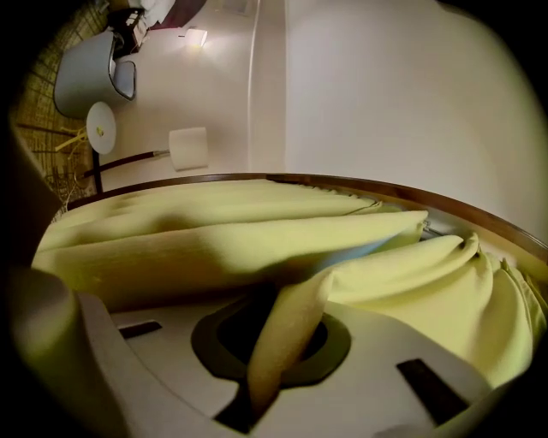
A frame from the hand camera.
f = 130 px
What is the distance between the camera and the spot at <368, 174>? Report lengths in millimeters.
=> 866 millimeters or so.
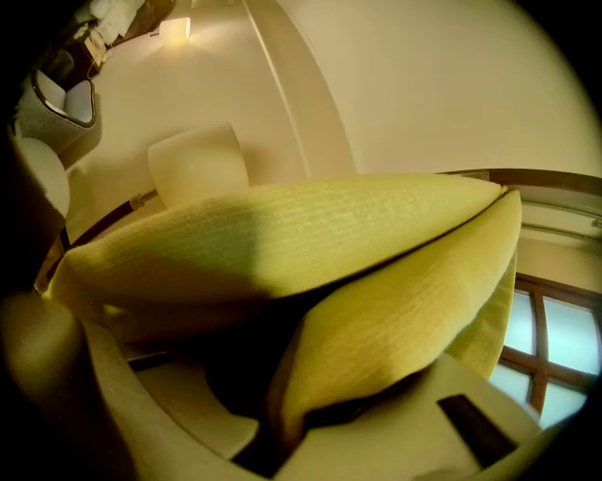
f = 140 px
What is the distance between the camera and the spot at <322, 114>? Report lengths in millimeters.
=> 1089 millimeters or so.
